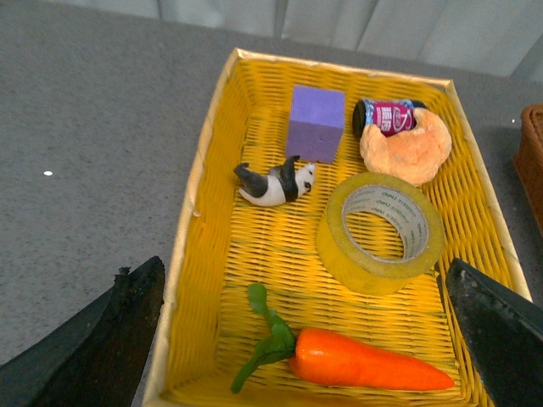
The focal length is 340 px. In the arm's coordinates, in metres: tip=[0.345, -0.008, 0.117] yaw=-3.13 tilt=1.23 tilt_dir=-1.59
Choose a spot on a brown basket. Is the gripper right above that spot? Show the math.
Brown basket: pixel (529, 160)
Where the gripper would land: (260, 396)
Offset right in the picture ≈ 0.307 m
Offset up in the picture ≈ 0.248 m
Picture right, in the arm's axes = (cos(yaw), sin(yaw)) = (cos(-3.13), sin(-3.13)) = (-1.000, -0.012)
Picture up, in the arm's axes = (-sin(yaw), cos(yaw)) = (0.012, -1.000)
Move = offset right × picture right + offset up × picture up = 0.307 × (-1.000, -0.012) + 0.248 × (0.012, -1.000) = (-0.304, -0.252) m
New position = tip + move = (0.345, -0.008) + (-0.304, -0.252) = (0.041, -0.260) m
Length of the move = √((-0.304)² + (-0.252)²) = 0.395 m
Lined up (within 0.02 m)? 0.395 ≥ 0.02, so no
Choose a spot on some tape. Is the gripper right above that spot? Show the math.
Tape: pixel (383, 195)
Where the gripper would land: (260, 396)
Offset right in the picture ≈ 0.116 m
Offset up in the picture ≈ 0.177 m
Picture right, in the arm's axes = (cos(yaw), sin(yaw)) = (cos(-3.13), sin(-3.13)) = (-1.000, -0.012)
Picture up, in the arm's axes = (-sin(yaw), cos(yaw)) = (0.012, -1.000)
Move = offset right × picture right + offset up × picture up = 0.116 × (-1.000, -0.012) + 0.177 × (0.012, -1.000) = (-0.114, -0.178) m
New position = tip + move = (0.345, -0.008) + (-0.114, -0.178) = (0.231, -0.186) m
Length of the move = √((-0.114)² + (-0.178)²) = 0.211 m
Lined up (within 0.02 m)? 0.211 ≥ 0.02, so no
